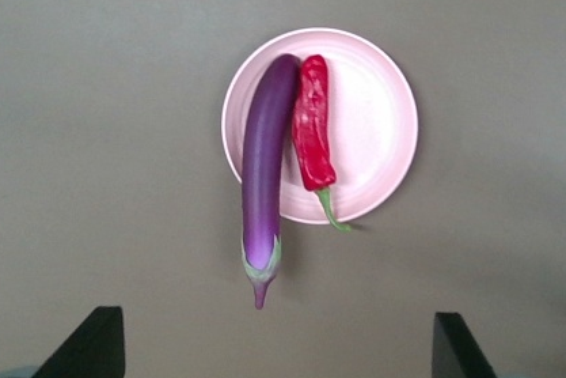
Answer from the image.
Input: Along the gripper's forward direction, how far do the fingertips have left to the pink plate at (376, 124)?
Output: 39.0 centimetres.
